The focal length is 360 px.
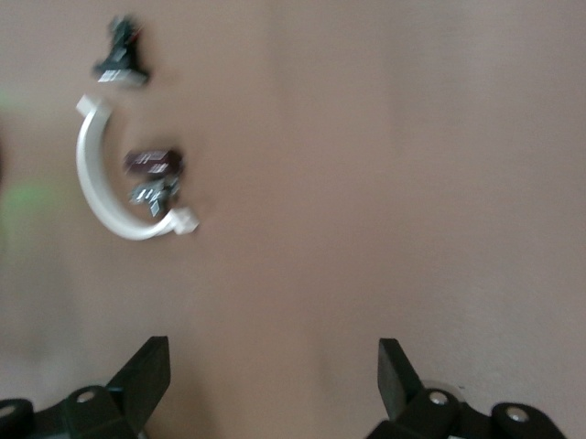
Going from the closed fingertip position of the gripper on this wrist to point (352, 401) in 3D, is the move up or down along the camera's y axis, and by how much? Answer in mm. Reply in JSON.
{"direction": "down", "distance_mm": 120}

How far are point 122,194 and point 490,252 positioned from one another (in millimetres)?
405

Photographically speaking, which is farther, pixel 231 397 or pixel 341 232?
pixel 231 397

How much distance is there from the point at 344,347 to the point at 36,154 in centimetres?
48.2

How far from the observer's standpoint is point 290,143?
1.084 feet

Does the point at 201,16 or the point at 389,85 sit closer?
the point at 389,85

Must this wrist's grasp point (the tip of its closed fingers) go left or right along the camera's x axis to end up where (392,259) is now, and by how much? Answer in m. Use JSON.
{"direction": "right", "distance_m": 0.096}

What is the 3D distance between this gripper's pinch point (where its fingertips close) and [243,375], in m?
0.282

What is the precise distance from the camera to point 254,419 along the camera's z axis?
1.392 feet

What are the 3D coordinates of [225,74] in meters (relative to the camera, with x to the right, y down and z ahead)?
(-0.068, -0.145, 0.343)

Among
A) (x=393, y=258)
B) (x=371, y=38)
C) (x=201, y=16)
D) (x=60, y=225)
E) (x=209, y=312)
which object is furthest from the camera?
(x=60, y=225)

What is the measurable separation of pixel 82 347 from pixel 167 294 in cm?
22.0

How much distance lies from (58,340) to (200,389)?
28.3 centimetres

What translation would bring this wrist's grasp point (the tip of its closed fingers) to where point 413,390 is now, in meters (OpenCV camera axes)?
(0.049, -0.008, -0.050)

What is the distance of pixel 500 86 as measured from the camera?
0.255 meters

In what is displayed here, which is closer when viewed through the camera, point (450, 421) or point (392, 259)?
point (450, 421)

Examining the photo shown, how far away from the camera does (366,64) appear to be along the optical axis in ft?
0.948

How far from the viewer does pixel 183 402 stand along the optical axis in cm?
47.1

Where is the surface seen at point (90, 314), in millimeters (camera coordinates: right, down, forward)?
(-299, 132, 512)

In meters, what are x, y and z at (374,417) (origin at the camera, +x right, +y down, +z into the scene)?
(0.080, 0.196, 0.356)

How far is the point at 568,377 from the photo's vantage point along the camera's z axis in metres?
0.277

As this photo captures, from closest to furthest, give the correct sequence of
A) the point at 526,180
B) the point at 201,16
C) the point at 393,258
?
the point at 526,180, the point at 393,258, the point at 201,16

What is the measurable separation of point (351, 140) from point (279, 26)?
0.391ft

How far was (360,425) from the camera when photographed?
0.365 metres

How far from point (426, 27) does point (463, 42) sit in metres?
0.030

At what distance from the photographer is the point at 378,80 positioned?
0.944 ft

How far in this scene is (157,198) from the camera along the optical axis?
39.3 cm
